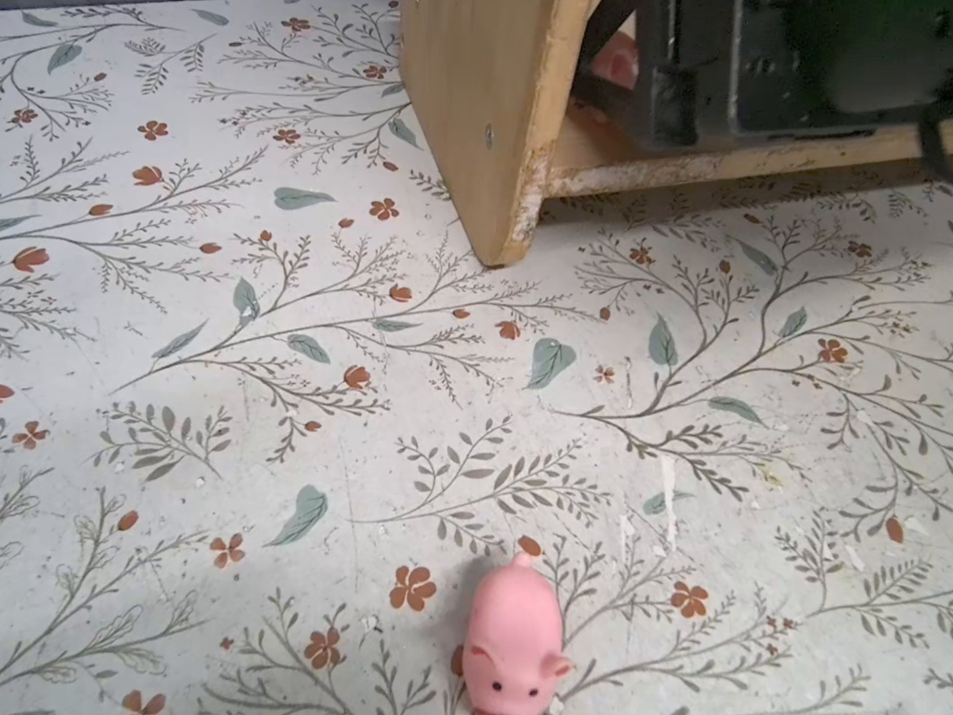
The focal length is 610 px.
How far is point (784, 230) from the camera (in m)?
0.357
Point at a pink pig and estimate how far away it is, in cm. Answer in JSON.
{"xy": [515, 663], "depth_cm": 18.5}
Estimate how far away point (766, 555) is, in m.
0.242
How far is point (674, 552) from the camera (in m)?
0.239
